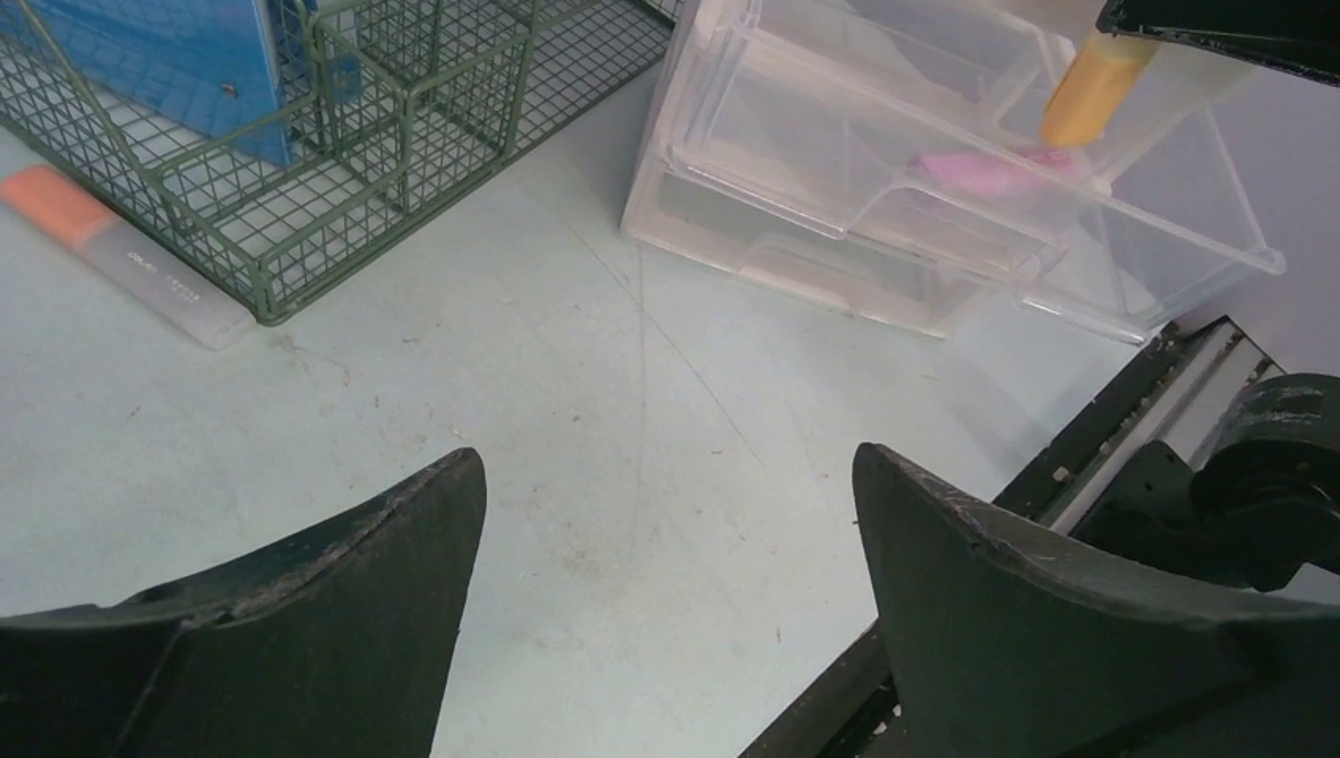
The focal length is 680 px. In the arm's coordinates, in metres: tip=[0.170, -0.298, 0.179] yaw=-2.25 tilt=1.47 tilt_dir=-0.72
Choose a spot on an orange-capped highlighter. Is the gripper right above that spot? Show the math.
Orange-capped highlighter: at (43, 196)
Spot straight below the gripper: (538, 637)
Gap right in the picture ≈ -0.236 m
Gap up in the picture ≈ 0.165 m
Picture right, in the arm's axes = (cos(yaw), sin(yaw)) = (cos(-2.25), sin(-2.25)) = (-0.628, -0.778)
Picture up, in the arm's axes = (-sin(yaw), cos(yaw)) = (0.778, -0.628)
Move = gap right × picture right + gap up × picture up = -0.236 × (-0.628, -0.778) + 0.165 × (0.778, -0.628) = (0.277, 0.080) m
Target = tip + move = (0.170, -0.298) + (0.277, 0.080) = (0.447, -0.218) m
Length of the move = √(0.277² + 0.080²) = 0.288 m
Lined up (within 0.02 m)? 0.288 ≥ 0.02, so no
